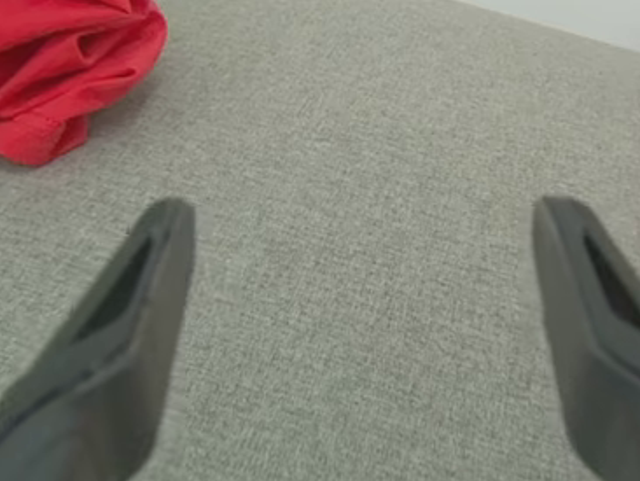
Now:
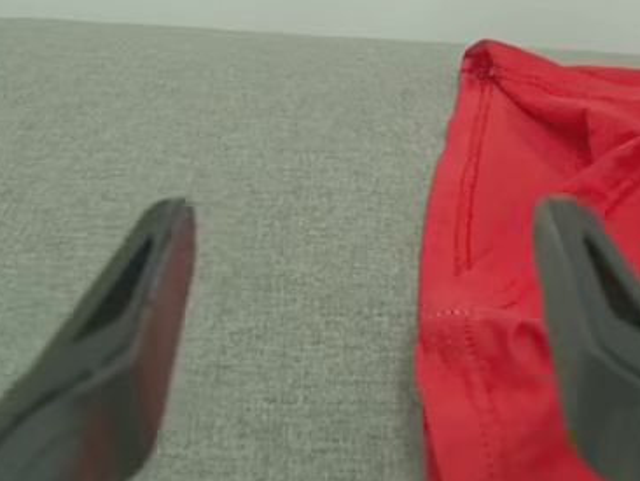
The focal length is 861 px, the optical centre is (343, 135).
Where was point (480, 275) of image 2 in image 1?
out of view
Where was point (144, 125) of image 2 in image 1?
[412, 63]
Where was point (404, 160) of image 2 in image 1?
out of view
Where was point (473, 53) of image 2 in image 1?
out of view
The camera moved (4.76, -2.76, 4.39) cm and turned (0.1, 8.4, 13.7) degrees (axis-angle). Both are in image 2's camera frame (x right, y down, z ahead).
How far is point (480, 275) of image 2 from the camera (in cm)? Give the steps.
Match in image 1: out of view, so can't triangulate
Depth by eye ≈ 26.6 cm
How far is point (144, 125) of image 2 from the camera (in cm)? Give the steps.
Match in image 1: (412, 63)
Lens distortion: small
Corrected for the turn = (412, 63) rotated by (-0.1, -8.4, -13.7) degrees = (268, 65)
Parallax in x = 268 - 144 = 124 px
Pixels from centre = 268 - 343 = -75 px
Depth = (focal length × move right - pixels from centre × move ahead) / parallax = (861 × 4.76 - (-75) × 4.39) / 124 = (4098.36 - (-329.25)) / 124 = 4427.61 / 124 = 35.7 cm
